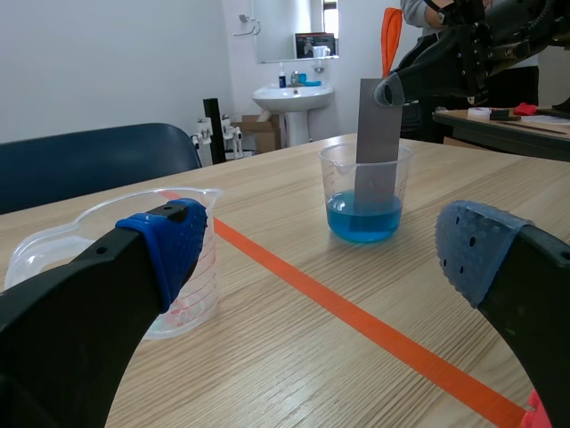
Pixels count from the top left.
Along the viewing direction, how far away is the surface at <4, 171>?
0.605 metres
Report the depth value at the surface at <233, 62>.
2.591 metres
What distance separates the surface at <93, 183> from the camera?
0.687 metres
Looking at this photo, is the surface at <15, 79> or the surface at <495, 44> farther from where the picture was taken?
the surface at <15, 79>
